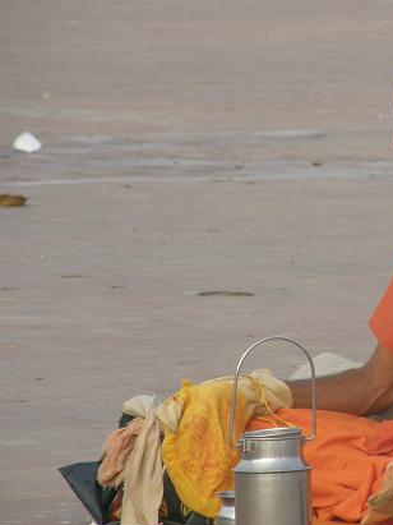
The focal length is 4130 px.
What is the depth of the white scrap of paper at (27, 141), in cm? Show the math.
Opposite edges: (12, 144), (42, 144)
Physical span ≈ 23.4 cm
Span in pixels = 42 - 12 = 30 px
Distance = focal length · physical span / span in pixels = 4130 · 23.4 / 30 = 3221.4 cm
